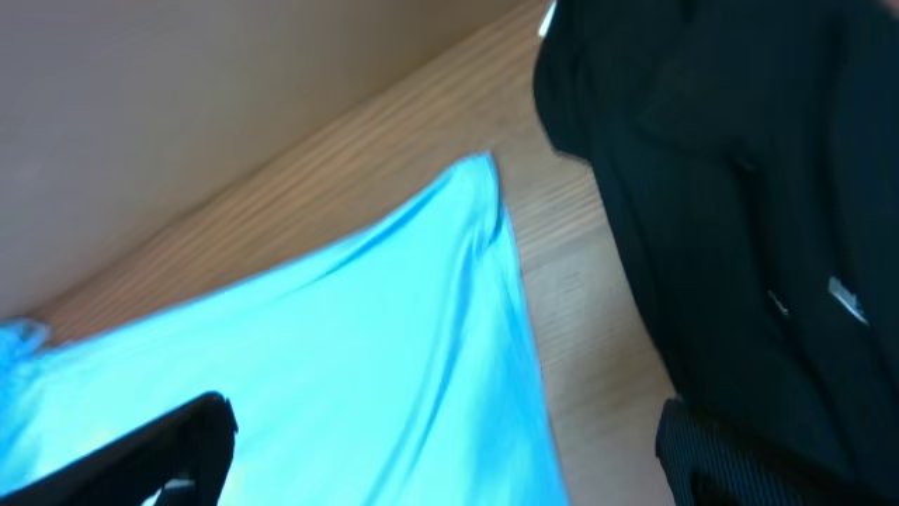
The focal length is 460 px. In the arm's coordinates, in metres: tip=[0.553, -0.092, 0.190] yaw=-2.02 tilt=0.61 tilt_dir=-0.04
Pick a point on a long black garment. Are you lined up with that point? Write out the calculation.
Long black garment: at (719, 100)
Where the gripper would land if lowered vertically: (531, 345)
Offset right in the picture: about 0.103 m
Offset up in the picture: about 0.132 m
Picture right, in the arm's axes = (cos(yaw), sin(yaw)) = (cos(-2.02), sin(-2.02)) = (-0.434, -0.901)
Picture up, in the arm's axes = (-sin(yaw), cos(yaw)) = (0.901, -0.434)
Move = offset right * picture right + offset up * picture up = 0.103 * (-0.434, -0.901) + 0.132 * (0.901, -0.434) = (0.074, -0.150) m
Target = tip + move = (0.553, -0.092) + (0.074, -0.150) = (0.627, -0.242) m
Distance to move = sqrt(0.074^2 + (-0.150)^2) = 0.167 m
Lined up (within 0.02 m)? 0.167 >= 0.02, so no
